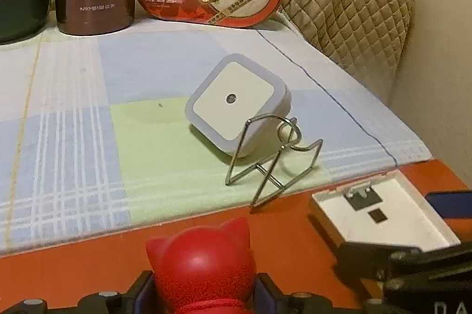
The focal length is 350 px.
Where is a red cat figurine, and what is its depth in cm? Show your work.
Pixel: (204, 268)
Opposite edges: (163, 300), (251, 293)
Size in pixels = √((251 - 163)² + (300 - 293)²) = 88 px
True size ≈ 3.5 cm
Distance = focal length · true size / size in pixels = 350 · 3.5 / 88 = 13.9 cm
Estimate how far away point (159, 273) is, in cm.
13.7
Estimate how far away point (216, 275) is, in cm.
12.9
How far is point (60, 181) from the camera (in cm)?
21.4
